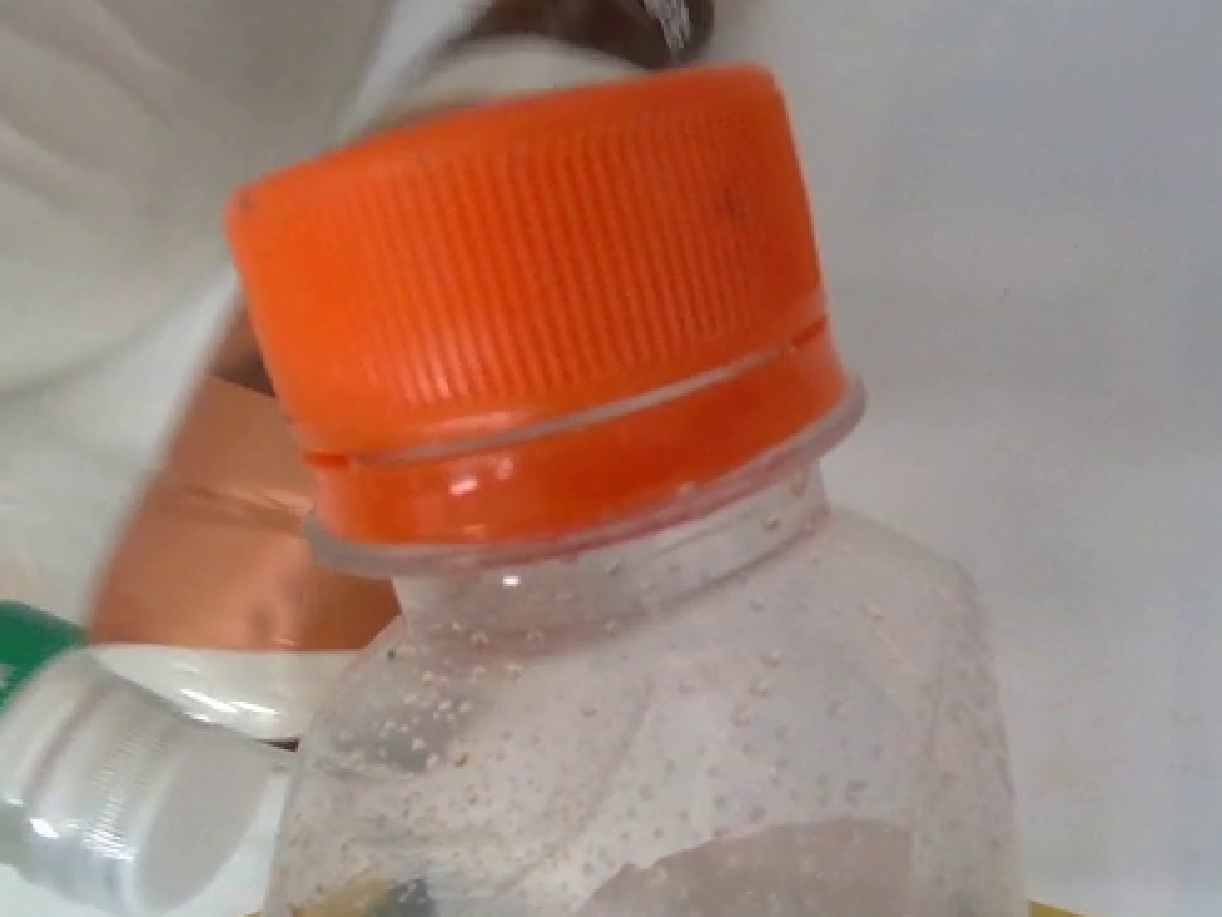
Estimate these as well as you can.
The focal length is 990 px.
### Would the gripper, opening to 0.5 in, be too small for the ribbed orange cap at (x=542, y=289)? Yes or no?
yes

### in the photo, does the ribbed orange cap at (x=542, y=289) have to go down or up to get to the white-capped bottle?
down

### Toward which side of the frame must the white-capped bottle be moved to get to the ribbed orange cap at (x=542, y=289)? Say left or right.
right

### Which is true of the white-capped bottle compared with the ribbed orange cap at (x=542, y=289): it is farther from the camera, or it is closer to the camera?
farther

